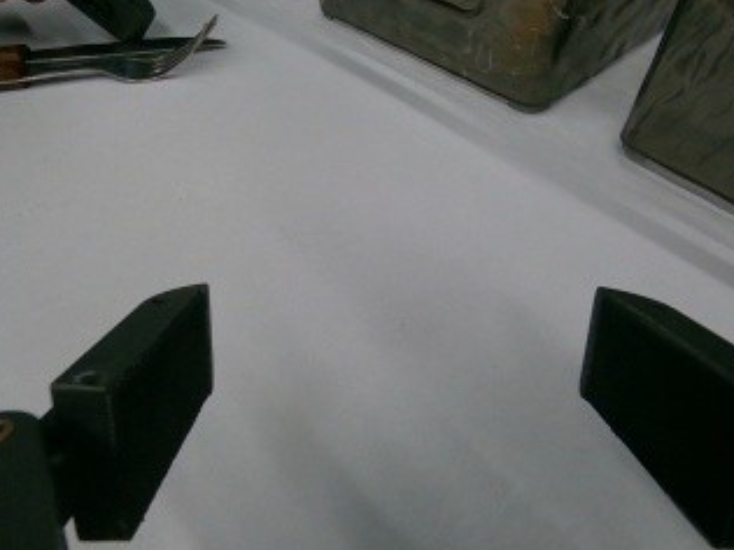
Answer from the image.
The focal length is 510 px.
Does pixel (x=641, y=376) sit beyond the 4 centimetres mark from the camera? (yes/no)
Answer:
yes
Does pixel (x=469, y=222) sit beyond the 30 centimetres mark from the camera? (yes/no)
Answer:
no
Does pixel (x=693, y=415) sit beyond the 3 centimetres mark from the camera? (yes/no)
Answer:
yes
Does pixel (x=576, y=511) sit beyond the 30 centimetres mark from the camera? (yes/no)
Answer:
no
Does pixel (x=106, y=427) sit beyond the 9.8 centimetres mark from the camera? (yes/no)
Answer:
no
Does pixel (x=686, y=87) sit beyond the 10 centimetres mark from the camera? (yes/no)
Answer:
yes
